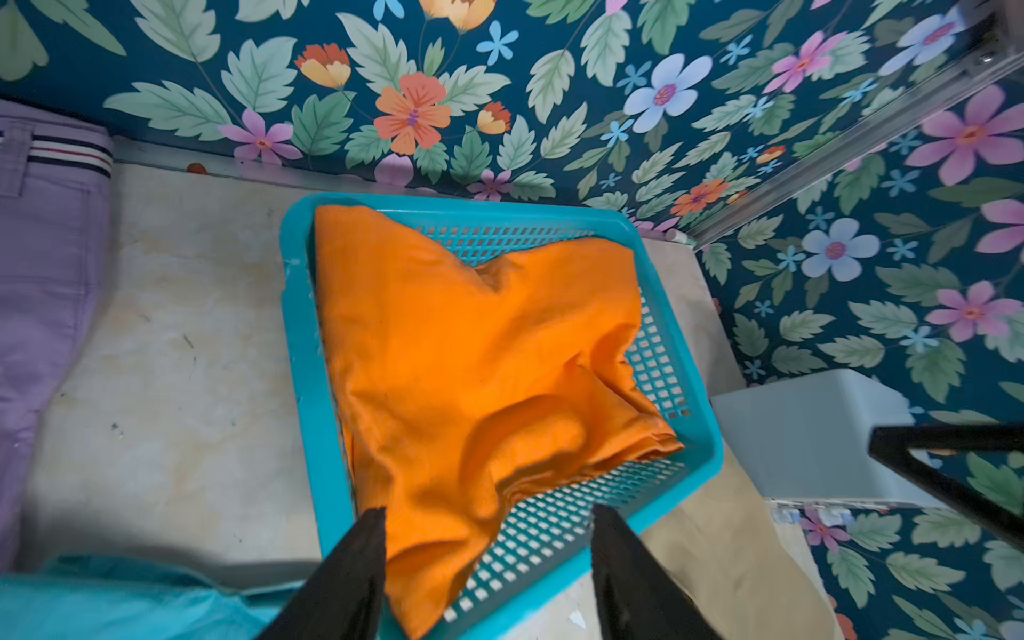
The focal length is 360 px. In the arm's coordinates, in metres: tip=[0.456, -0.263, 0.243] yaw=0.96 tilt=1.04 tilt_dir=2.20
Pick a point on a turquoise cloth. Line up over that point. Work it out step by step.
Turquoise cloth: pixel (94, 596)
Where the gripper would land: (355, 520)
Gap right in the image: about -0.123 m
Gap up in the image: about -0.031 m
Image right, in the arm's axes = (cos(yaw), sin(yaw)) = (cos(0.96), sin(0.96)) = (0.574, 0.819)
Image up, in the arm's axes = (-sin(yaw), cos(yaw)) = (-0.819, 0.574)
Move = gap right * image right + gap up * image up = -0.123 * (0.574, 0.819) + (-0.031) * (-0.819, 0.574) = (-0.045, -0.119) m
Goal = tip + move = (0.456, -0.263) + (-0.045, -0.119) = (0.411, -0.382) m
Length of the move = sqrt((-0.045)^2 + (-0.119)^2) = 0.127 m
Lined up to begin with (within 0.02 m)? 0.127 >= 0.02, so no
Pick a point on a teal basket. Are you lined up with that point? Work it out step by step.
Teal basket: pixel (535, 561)
Where the gripper would land: (355, 520)
Gap right in the image: about 0.096 m
Gap up in the image: about -0.022 m
Image right, in the arm's axes = (cos(yaw), sin(yaw)) = (cos(0.96), sin(0.96)) = (0.574, 0.819)
Image up, in the arm's axes = (-sin(yaw), cos(yaw)) = (-0.819, 0.574)
Move = gap right * image right + gap up * image up = 0.096 * (0.574, 0.819) + (-0.022) * (-0.819, 0.574) = (0.073, 0.066) m
Goal = tip + move = (0.456, -0.263) + (0.073, 0.066) = (0.529, -0.197) m
Length of the move = sqrt(0.073^2 + 0.066^2) = 0.098 m
Lined up (within 0.02 m)? 0.098 >= 0.02, so no
